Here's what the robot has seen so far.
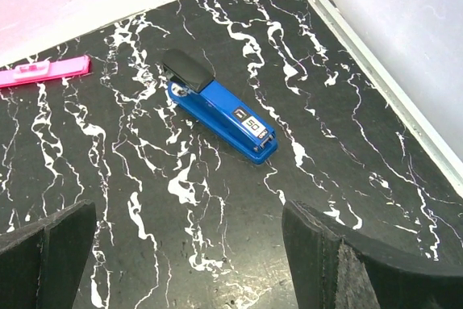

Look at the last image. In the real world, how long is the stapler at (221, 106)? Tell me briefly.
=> close to 149mm
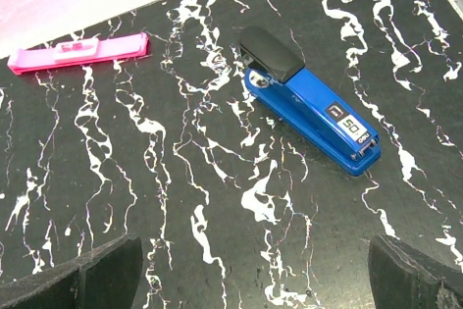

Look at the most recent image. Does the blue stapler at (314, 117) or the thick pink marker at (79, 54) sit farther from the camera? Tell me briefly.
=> The thick pink marker is farther.
